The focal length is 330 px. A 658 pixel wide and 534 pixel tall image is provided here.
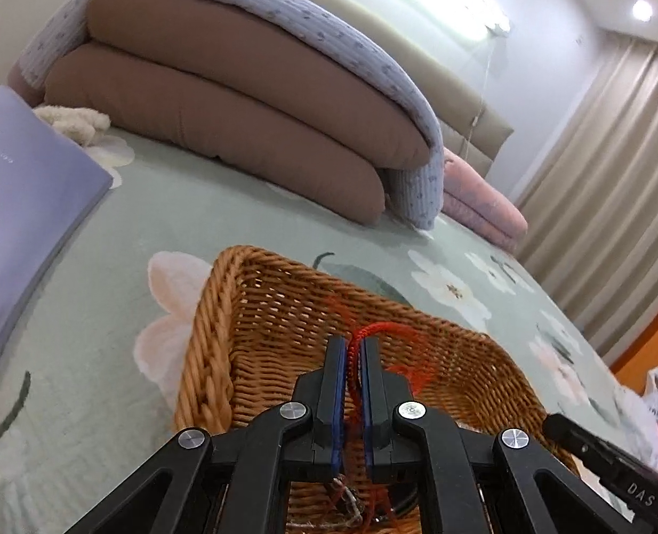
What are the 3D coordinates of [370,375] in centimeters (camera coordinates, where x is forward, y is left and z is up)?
(9.6, -1.2, -3.3)

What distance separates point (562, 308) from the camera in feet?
5.160

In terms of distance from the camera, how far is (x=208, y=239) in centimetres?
30.5

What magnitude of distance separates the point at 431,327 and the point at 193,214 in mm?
257

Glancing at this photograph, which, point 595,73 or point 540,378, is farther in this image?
point 595,73

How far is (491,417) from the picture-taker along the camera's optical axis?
0.262m

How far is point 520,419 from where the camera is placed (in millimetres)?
240

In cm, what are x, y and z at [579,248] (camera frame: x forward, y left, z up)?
(155.0, -148.5, 10.3)

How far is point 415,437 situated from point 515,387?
0.258m

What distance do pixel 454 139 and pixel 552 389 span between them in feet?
5.257

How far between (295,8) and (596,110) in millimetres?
2356

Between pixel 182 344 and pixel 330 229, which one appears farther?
pixel 330 229

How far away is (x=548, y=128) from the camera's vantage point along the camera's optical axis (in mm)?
1882

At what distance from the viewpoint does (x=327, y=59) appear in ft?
1.398

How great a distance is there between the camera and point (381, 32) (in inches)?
50.30

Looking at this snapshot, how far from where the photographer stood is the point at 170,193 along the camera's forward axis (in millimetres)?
327

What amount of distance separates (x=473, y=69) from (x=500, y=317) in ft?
5.680

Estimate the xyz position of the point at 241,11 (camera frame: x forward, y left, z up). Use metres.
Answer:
(0.342, 0.130, 0.350)

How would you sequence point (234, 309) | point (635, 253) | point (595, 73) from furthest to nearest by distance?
1. point (595, 73)
2. point (635, 253)
3. point (234, 309)

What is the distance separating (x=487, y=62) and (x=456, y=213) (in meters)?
1.185

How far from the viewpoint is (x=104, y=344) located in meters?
0.160

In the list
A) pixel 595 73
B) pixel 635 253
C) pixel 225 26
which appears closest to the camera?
pixel 225 26

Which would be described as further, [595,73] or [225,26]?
[595,73]
